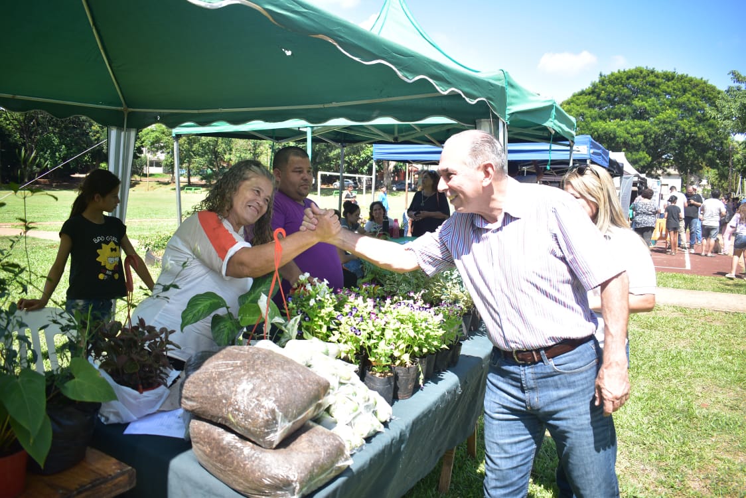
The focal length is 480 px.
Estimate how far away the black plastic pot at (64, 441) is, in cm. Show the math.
Edges: (74, 400), (50, 475)
True size ≈ 22.0 cm
Size in pixels = √((74 − 50)² + (475 − 400)²) = 79 px
Distance from the camera = focal length × true size ÷ size in pixels = 480 × 22.0 ÷ 79 = 133.7 cm
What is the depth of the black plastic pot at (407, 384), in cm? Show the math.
Edges: (407, 366), (406, 398)
True size ≈ 14.6 cm
Size in pixels = √((407 − 406)² + (398 − 366)²) = 32 px
Distance from the camera = focal length × true size ÷ size in pixels = 480 × 14.6 ÷ 32 = 219.0 cm
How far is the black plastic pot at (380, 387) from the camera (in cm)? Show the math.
Edges: (391, 372), (391, 405)
True size ≈ 14.3 cm
Size in pixels = 405 − 372 = 33 px
Distance from the camera = focal length × true size ÷ size in pixels = 480 × 14.3 ÷ 33 = 208.0 cm
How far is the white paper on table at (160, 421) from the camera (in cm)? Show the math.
Edges: (126, 426), (188, 431)
True size ≈ 21.2 cm
Size in pixels = √((188 − 126)² + (431 − 426)²) = 62 px
Distance from the camera = focal length × true size ÷ size in pixels = 480 × 21.2 ÷ 62 = 164.1 cm
